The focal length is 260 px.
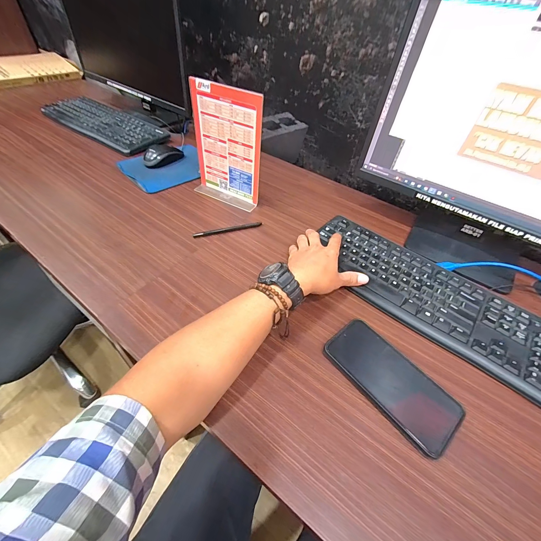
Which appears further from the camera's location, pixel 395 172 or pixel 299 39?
pixel 299 39

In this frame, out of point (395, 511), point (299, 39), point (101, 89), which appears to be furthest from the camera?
point (101, 89)

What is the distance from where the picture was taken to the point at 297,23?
1.878ft

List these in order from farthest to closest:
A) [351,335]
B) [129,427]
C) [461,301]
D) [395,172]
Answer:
[395,172]
[461,301]
[351,335]
[129,427]

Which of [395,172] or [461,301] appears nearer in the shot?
[461,301]

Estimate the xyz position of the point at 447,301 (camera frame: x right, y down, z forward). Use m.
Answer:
(0.277, 0.048, 0.411)

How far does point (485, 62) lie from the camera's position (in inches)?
14.48

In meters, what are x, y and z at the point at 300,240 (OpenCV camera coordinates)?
(0.052, -0.052, 0.455)

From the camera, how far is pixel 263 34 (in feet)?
2.059

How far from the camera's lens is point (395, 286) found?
1.390ft

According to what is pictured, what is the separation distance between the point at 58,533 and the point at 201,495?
0.352m

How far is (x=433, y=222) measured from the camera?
0.570 metres

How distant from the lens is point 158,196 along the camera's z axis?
22.71 inches

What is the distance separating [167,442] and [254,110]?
48.9 centimetres

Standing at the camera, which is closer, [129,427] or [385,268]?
[129,427]

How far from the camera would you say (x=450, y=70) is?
39.3 cm

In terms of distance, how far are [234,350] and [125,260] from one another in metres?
0.278

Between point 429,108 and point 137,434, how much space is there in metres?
0.591

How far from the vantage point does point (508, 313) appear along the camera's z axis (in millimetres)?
402

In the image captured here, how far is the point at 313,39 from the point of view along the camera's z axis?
1.874ft

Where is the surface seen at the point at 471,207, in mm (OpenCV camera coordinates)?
(357, -111, 466)

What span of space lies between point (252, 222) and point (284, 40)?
44.4 centimetres

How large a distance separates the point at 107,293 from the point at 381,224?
547mm
